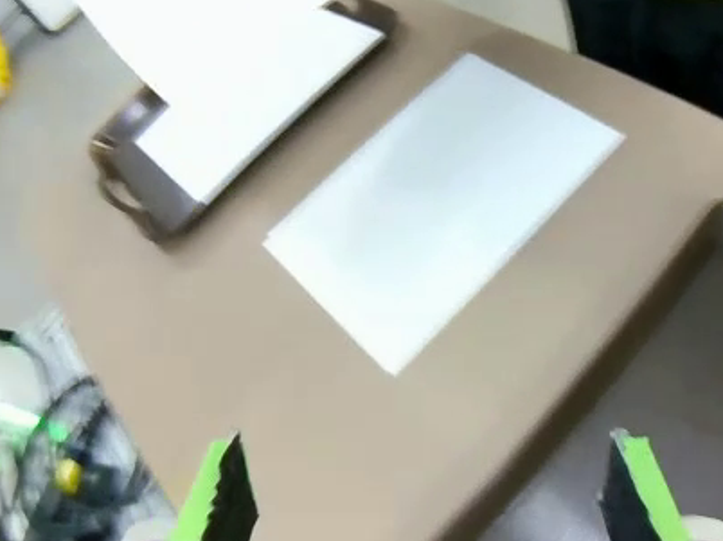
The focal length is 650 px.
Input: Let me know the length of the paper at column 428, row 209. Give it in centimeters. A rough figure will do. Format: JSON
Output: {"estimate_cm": 30}
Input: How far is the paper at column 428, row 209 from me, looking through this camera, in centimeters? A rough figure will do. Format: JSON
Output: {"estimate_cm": 60}
